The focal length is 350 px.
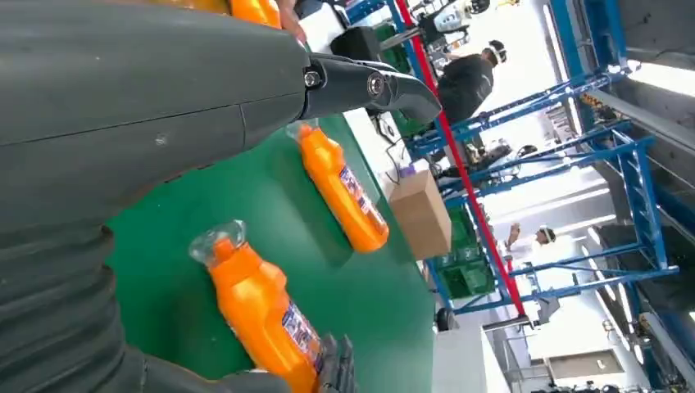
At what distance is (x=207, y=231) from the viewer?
1.326ft

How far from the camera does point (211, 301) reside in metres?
0.373

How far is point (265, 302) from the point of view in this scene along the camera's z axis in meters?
0.345

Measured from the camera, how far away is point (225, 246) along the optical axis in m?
0.343

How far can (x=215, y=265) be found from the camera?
0.342 metres

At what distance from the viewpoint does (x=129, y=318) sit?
0.956 feet
